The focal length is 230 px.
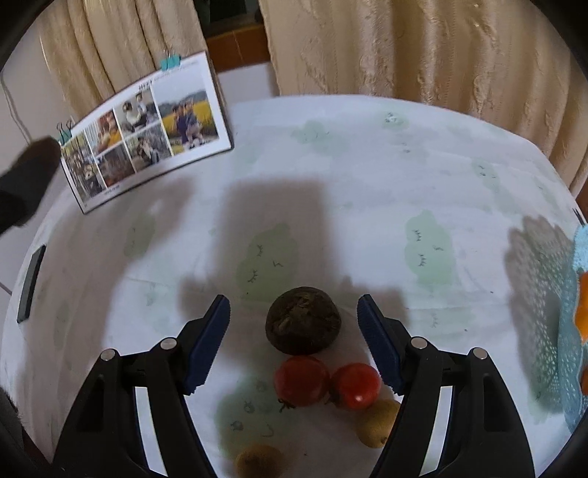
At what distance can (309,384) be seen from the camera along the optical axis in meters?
0.092

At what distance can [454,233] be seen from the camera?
15.2cm

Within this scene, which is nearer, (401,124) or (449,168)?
(449,168)

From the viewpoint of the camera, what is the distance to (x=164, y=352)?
0.215ft

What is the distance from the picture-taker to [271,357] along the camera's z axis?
12.3 cm

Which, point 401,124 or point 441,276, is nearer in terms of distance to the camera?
point 441,276

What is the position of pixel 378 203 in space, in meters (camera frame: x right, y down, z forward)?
(0.073, -0.032, 0.180)

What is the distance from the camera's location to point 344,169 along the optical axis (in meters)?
0.211

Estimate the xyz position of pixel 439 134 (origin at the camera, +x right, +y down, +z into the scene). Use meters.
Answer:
(0.203, -0.147, 0.237)

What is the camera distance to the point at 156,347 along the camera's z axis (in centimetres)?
6.8

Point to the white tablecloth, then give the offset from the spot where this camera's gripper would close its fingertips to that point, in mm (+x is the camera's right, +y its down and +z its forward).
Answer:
(368,166), offset (76, -112, 81)

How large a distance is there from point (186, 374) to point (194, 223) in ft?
0.528

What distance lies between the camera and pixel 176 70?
0.628 feet

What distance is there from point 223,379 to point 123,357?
0.233 ft

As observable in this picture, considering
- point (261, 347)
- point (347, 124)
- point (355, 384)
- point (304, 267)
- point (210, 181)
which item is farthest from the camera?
point (347, 124)

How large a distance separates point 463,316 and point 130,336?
0.819 feet

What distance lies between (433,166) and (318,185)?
0.432 ft

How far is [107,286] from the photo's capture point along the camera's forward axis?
0.169 meters
